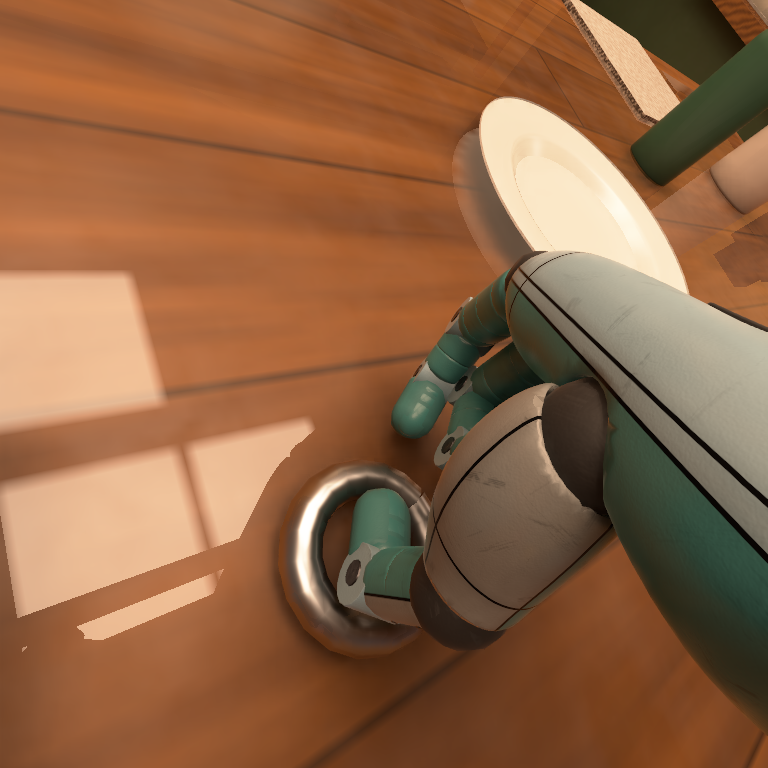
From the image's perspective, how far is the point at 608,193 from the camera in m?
0.466

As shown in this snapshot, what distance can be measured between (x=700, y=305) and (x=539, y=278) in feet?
0.128

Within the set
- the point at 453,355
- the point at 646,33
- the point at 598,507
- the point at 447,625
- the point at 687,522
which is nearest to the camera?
the point at 687,522

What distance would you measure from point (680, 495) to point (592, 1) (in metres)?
2.951

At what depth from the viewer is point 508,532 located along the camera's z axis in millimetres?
89

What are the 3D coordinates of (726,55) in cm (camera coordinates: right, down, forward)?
(135.4, -129.9, 183.2)

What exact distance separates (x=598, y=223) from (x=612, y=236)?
0.020m

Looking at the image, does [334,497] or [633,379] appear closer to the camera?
[633,379]

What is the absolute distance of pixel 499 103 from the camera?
0.397 meters

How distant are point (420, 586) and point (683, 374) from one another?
77 millimetres

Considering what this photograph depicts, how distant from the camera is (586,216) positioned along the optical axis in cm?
43.2

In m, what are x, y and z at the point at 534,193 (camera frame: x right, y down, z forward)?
(0.128, -0.162, 0.394)

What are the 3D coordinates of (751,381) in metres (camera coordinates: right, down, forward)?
(0.051, 0.000, 0.064)

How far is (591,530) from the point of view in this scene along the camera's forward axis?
0.278 feet

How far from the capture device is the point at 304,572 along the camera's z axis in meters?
0.154

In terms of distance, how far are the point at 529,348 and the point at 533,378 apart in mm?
56

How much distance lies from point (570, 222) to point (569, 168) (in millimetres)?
85

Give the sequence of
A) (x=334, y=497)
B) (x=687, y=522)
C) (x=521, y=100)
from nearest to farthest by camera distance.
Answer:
(x=687, y=522)
(x=334, y=497)
(x=521, y=100)

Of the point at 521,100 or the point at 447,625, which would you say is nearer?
the point at 447,625

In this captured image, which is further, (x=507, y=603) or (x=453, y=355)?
(x=453, y=355)

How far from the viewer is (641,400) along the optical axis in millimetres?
73

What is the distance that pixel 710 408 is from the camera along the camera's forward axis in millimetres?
64

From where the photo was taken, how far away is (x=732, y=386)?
65 mm
